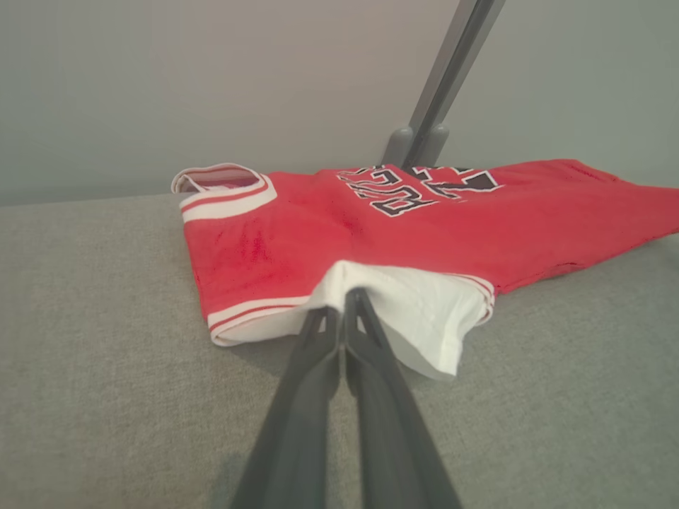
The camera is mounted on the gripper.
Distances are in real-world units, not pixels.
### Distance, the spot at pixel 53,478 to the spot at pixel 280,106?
About 40.6 cm

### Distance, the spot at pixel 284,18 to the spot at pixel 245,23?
About 3.8 cm

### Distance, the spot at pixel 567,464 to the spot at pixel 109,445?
About 24.0 cm

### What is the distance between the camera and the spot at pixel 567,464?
About 18.8 cm

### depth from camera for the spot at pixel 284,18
About 34.5 cm

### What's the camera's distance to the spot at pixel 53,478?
About 13.0 cm

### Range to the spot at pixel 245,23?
About 34.2 cm

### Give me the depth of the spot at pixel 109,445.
About 14.1 cm

